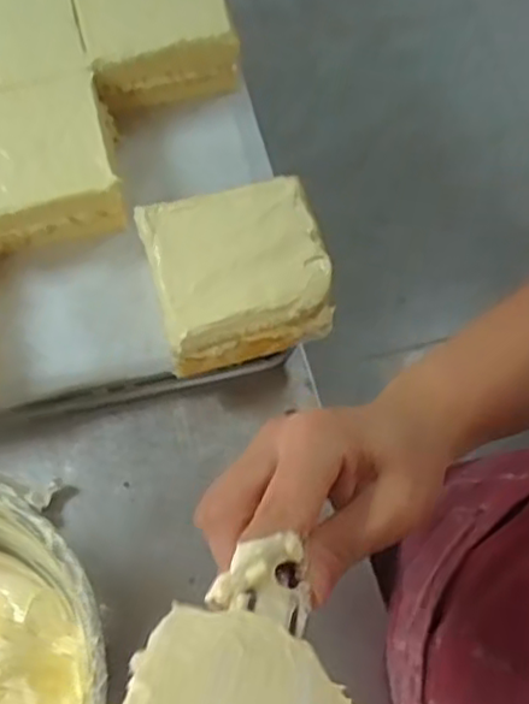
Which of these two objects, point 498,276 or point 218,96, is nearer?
point 218,96

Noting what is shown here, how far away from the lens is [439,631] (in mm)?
440

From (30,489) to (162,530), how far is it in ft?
0.34

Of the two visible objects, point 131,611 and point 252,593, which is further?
point 131,611

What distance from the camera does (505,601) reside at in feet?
1.32

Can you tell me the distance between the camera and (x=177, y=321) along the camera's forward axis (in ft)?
1.77

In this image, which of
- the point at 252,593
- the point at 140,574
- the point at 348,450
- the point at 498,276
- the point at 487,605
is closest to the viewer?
the point at 252,593

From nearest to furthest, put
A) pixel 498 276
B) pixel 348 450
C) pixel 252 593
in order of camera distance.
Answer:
pixel 252 593
pixel 348 450
pixel 498 276

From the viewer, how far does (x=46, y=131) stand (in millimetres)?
601

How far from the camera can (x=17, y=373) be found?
1.898 feet

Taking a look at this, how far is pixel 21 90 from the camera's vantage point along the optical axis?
2.034ft

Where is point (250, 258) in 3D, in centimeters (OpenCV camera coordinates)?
(-1.1, -6.6, 55.7)

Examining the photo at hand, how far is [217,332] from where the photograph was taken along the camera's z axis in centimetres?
54.2

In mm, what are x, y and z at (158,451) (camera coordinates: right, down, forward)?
(-81, 77, 596)

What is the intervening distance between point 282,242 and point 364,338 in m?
1.10

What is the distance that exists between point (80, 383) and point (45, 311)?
0.06m

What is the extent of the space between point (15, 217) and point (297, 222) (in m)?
0.21

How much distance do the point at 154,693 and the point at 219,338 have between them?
1.225ft

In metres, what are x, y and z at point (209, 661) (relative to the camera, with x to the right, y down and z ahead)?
(-0.015, 0.082, 0.206)

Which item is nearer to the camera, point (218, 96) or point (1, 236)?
point (1, 236)

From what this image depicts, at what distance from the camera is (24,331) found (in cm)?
60.4

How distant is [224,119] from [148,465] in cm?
29.7

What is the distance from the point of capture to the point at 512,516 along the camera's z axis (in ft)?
1.51
